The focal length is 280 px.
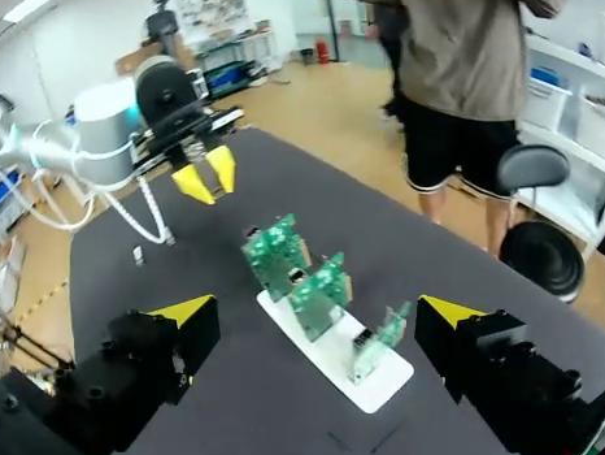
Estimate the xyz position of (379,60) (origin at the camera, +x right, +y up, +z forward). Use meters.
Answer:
(1.064, 2.372, 3.270)

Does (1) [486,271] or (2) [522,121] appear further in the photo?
(2) [522,121]

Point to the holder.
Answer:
(345, 367)

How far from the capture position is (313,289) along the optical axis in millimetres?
241

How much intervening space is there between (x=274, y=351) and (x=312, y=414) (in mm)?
98

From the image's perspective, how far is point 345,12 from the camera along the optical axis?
3038 millimetres

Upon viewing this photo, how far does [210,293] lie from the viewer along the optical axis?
41.9 cm

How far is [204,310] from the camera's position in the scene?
0.104 metres

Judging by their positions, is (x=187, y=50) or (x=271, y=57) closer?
(x=187, y=50)

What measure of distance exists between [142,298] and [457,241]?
552 millimetres

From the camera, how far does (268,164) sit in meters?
0.643

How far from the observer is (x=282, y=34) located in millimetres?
3800

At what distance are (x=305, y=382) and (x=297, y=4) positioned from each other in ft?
16.211

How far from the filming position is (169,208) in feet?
1.963

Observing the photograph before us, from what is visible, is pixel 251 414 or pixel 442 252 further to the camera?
pixel 442 252

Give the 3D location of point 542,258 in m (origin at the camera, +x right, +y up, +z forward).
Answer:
(0.658, -0.104, 0.543)

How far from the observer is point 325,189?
0.539 metres

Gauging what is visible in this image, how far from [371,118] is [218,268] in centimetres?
222.9
